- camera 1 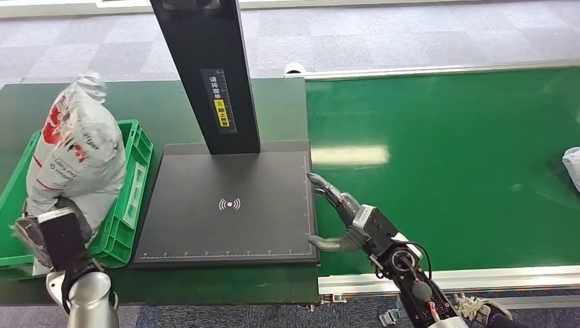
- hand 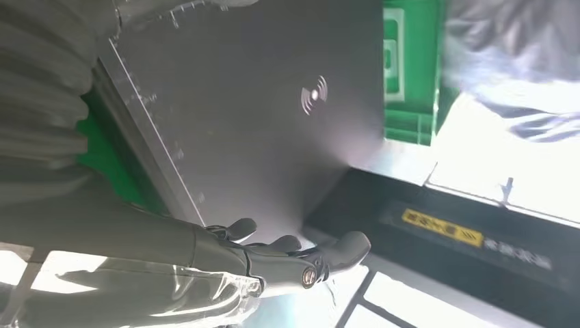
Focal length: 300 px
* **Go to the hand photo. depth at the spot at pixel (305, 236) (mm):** 430
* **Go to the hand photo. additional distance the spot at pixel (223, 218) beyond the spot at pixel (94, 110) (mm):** 90
